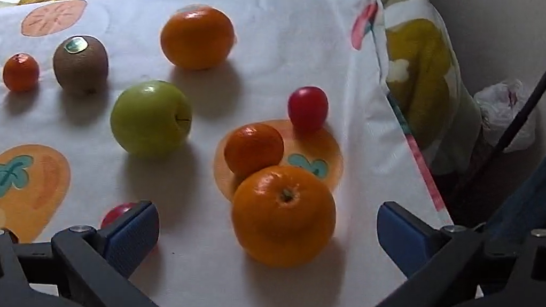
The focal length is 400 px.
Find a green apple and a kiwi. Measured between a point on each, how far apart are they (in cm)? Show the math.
Green apple: pixel (151, 115), depth ≈ 24.5 cm
Kiwi: pixel (80, 60), depth ≈ 30.0 cm
Gap in the image plane ≈ 9.1 cm
Depth gap = 30.0 - 24.5 = 5.5 cm
Distance = √(gap in the image plane² + depth gap²) = √(9.1² + 5.5²) = 10.6 cm
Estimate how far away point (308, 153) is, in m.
0.281
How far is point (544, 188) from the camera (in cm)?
24.5
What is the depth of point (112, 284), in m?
0.067
